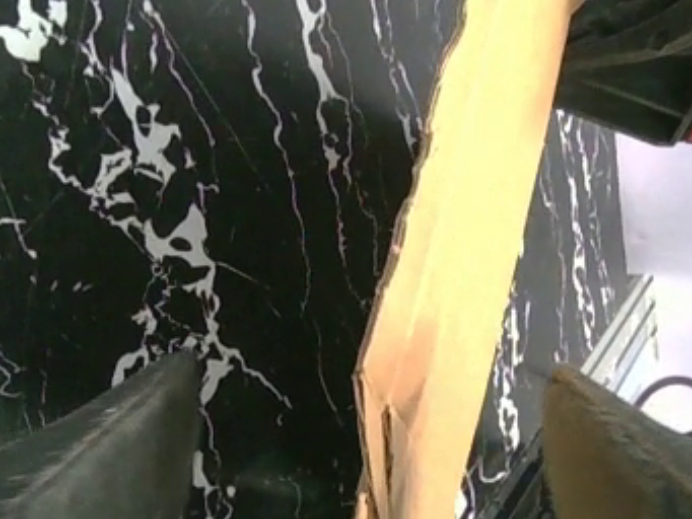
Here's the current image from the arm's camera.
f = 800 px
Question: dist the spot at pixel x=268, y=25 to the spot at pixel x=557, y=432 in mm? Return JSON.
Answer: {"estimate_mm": 226}

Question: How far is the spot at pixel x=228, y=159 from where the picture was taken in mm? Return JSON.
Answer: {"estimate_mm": 290}

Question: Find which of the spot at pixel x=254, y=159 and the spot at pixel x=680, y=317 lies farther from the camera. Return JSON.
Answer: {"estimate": "spot at pixel x=680, y=317"}

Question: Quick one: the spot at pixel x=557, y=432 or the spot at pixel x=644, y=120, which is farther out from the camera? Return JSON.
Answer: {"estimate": "spot at pixel x=644, y=120"}

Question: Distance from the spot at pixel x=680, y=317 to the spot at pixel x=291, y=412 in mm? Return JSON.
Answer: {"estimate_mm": 566}

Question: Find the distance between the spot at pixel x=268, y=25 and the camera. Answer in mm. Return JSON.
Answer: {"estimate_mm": 306}

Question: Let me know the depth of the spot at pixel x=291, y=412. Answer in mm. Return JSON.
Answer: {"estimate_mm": 324}

